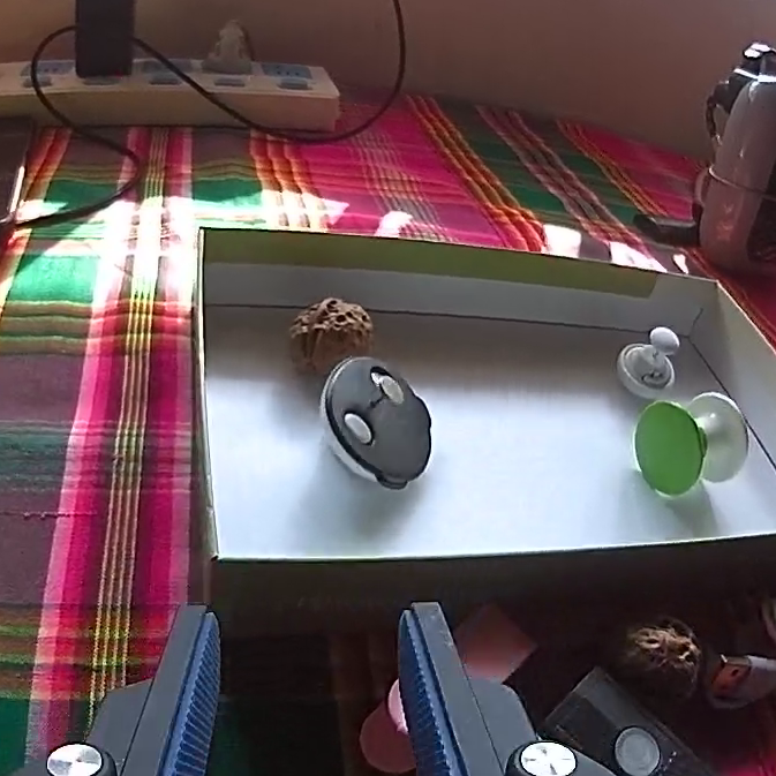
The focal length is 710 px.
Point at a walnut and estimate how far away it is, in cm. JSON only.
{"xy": [332, 333], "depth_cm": 23.5}
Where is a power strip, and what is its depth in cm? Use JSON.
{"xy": [145, 95], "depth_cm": 39.4}
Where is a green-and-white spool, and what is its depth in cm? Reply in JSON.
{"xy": [687, 446], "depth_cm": 21.9}
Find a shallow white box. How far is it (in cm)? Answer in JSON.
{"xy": [491, 556], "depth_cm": 16.2}
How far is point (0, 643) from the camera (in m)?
0.166
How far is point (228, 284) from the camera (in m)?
0.265
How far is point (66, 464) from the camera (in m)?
0.210
